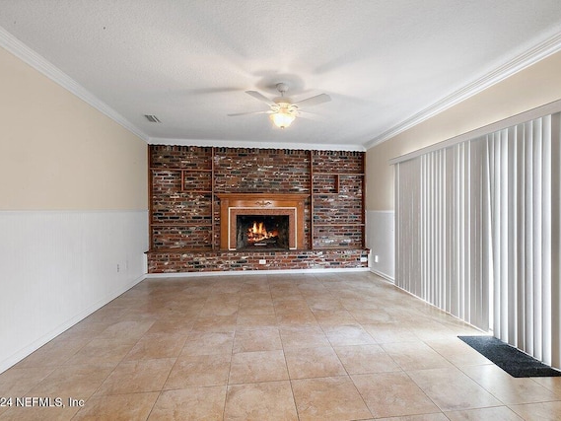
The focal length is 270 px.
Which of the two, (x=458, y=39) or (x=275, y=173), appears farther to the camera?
(x=275, y=173)

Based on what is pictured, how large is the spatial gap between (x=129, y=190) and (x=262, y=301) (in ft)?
8.97

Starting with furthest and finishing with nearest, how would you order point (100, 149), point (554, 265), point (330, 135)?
point (330, 135) > point (100, 149) > point (554, 265)

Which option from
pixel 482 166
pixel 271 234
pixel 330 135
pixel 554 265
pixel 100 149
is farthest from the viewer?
pixel 271 234

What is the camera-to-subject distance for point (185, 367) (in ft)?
7.21

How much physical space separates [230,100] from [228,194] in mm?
2301

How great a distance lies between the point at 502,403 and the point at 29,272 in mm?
3708

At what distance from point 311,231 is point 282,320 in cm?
271

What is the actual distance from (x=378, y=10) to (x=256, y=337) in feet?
9.35

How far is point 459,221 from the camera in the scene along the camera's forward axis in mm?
3000

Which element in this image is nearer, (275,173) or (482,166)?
(482,166)

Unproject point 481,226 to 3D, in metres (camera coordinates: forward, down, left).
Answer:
(2.69, 0.16, -2.03)

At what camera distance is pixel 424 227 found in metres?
3.62

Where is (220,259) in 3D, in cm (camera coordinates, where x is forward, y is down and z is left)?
(524, 93, 113)

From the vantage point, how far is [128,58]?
2.45 metres

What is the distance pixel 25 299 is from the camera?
2.38 m

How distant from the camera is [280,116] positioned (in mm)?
2881

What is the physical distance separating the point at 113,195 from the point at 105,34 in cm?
238

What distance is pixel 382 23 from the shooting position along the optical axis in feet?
6.28

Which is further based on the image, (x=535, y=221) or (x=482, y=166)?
(x=482, y=166)

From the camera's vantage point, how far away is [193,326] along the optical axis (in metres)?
2.96

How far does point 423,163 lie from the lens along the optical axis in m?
3.61

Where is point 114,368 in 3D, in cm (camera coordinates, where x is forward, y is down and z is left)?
(221, 124, 130)
